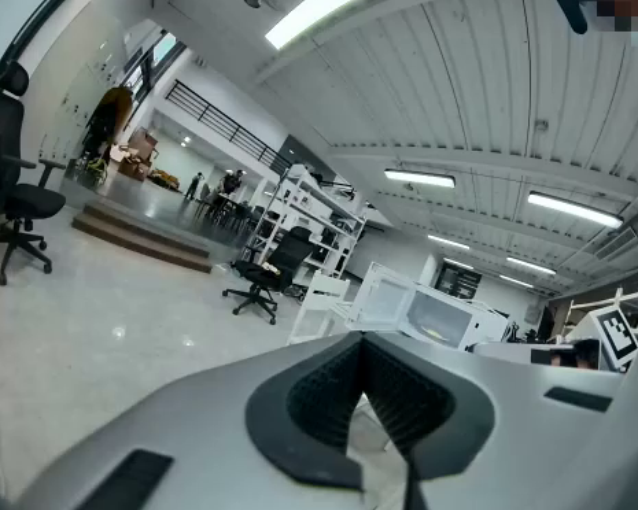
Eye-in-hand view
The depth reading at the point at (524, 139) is 4.3 feet.
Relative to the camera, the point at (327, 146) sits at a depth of 12.5 feet.
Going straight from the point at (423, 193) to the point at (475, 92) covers 9.0 feet.
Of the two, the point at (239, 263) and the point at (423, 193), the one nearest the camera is the point at (239, 263).
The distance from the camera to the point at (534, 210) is 7.0 feet.
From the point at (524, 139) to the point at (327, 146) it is 11.0 feet.
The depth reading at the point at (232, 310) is 6.9 feet.
